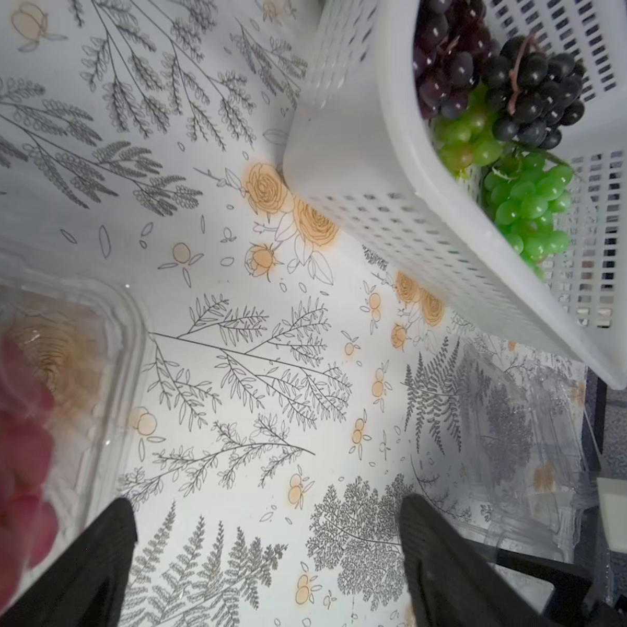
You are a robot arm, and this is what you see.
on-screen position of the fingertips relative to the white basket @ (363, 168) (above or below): below
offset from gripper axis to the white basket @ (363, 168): 4 cm to the right; 7 cm up
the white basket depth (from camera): 14 cm
